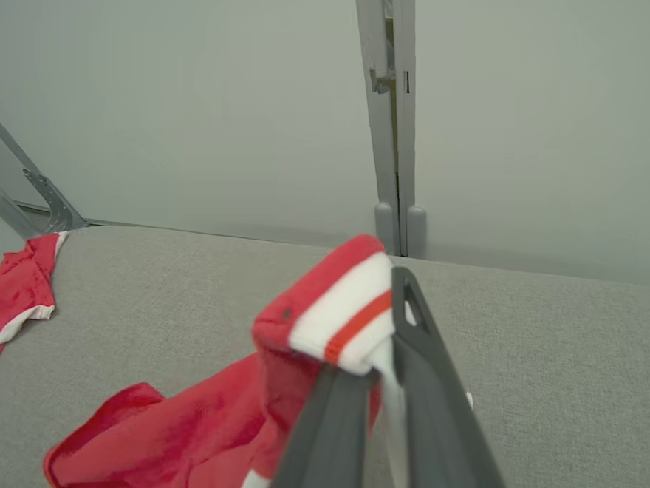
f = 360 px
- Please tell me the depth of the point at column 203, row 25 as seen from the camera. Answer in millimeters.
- 609 mm
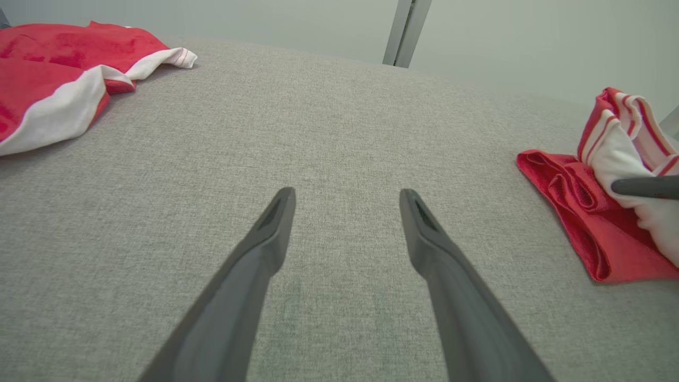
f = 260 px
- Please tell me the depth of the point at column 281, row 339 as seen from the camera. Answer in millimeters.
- 127 mm
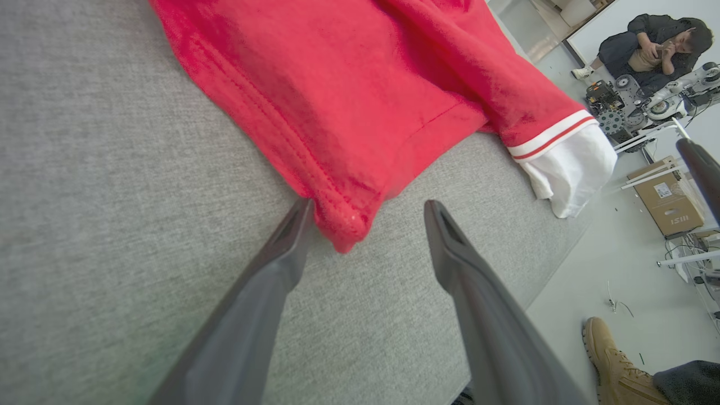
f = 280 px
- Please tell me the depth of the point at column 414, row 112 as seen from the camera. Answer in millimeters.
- 174 mm
